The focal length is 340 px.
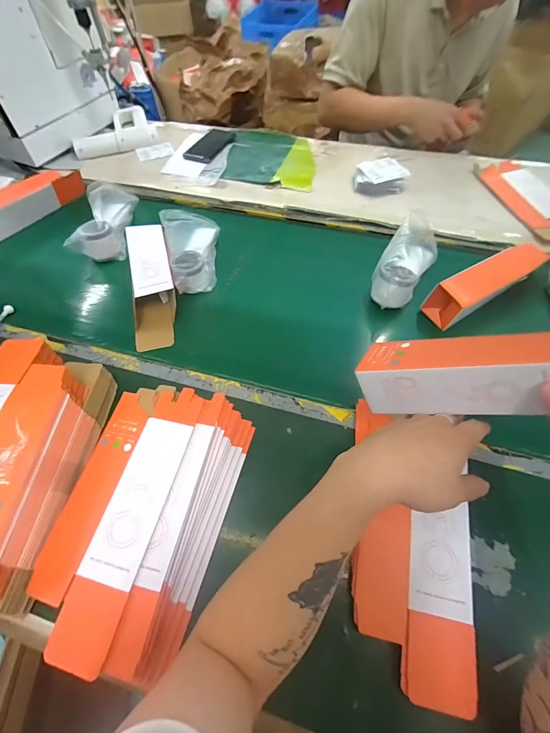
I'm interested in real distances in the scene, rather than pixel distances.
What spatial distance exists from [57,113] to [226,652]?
109.4 centimetres

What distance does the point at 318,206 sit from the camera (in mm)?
727

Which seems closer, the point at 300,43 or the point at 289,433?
the point at 289,433

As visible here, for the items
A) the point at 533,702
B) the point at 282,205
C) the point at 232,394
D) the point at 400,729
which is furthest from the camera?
the point at 282,205

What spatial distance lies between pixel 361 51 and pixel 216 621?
3.685ft

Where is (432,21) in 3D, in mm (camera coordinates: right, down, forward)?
(353, -773, 761)

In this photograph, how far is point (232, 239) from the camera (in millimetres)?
672

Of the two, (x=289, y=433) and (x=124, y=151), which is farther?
(x=124, y=151)

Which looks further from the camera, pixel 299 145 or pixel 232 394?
pixel 299 145

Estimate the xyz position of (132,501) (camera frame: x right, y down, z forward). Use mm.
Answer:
(-159, 151, 379)

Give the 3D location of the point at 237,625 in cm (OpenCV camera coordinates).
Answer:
(-3.0, 20.6, 27.0)

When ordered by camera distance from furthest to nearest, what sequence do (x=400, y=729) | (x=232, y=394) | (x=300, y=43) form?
(x=300, y=43) > (x=232, y=394) > (x=400, y=729)

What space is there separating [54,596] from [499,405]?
1.530ft

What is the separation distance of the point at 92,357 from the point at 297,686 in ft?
1.601

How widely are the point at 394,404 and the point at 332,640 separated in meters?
0.250

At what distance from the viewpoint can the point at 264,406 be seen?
0.476 meters

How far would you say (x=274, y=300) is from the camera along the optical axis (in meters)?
0.627

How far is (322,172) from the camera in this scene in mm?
803

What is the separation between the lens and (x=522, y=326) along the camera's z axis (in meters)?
0.656

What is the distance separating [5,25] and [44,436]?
836mm

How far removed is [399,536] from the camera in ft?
1.203

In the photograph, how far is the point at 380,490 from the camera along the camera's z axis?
262 mm

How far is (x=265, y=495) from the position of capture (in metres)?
0.427
